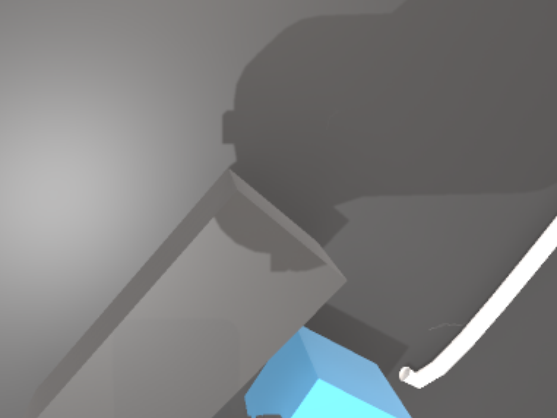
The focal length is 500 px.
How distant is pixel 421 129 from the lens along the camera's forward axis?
0.549 ft

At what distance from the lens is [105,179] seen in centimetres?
15.3

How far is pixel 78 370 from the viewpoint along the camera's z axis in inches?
5.27

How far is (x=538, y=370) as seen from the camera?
0.197m

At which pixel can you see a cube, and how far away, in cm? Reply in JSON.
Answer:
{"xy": [334, 412], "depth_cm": 14.9}

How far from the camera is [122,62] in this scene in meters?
0.145

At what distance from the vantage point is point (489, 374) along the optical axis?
0.195 meters

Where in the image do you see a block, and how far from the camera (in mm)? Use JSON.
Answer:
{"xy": [173, 348], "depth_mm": 137}

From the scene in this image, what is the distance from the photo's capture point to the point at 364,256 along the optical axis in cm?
17.5

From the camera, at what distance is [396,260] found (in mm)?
178
